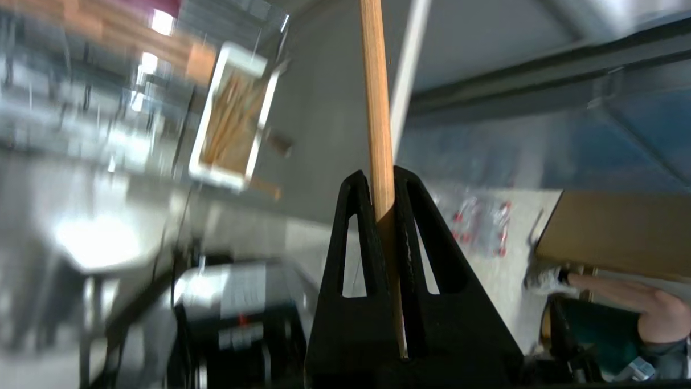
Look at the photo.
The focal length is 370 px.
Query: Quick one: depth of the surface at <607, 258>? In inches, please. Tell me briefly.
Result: Relative to the camera, the surface at <607, 258> sits at a depth of 67 inches.
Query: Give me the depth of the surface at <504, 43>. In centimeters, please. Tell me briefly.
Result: The z-distance from the camera to the surface at <504, 43> is 60 centimeters.
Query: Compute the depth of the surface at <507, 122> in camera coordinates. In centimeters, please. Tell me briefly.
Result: The surface at <507, 122> sits 71 centimeters from the camera.
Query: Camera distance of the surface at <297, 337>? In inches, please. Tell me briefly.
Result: The surface at <297, 337> has a depth from the camera of 37 inches.
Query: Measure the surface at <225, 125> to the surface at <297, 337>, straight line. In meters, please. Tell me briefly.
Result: The 3D distance between the surface at <225, 125> and the surface at <297, 337> comes to 0.64 meters.
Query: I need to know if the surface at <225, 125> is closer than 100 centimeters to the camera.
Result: Yes.
